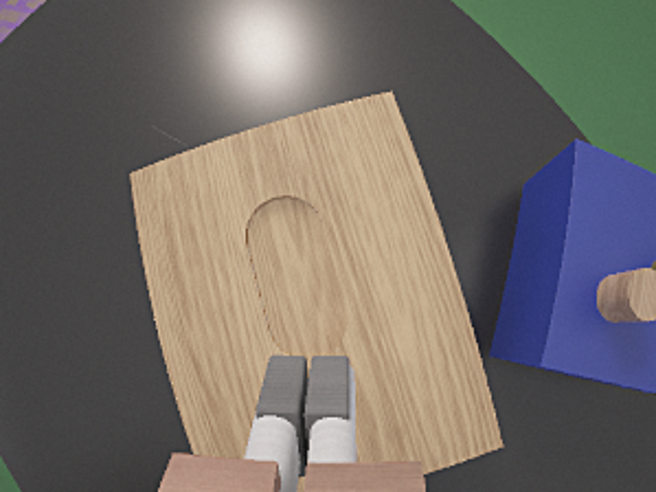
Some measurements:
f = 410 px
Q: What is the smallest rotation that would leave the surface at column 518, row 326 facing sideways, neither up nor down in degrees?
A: 0
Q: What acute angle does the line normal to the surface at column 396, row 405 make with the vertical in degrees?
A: 0
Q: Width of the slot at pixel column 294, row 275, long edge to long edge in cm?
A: 3
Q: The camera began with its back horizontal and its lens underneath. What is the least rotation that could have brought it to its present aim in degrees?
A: 11
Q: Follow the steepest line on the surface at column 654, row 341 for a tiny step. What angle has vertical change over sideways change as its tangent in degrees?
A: 0
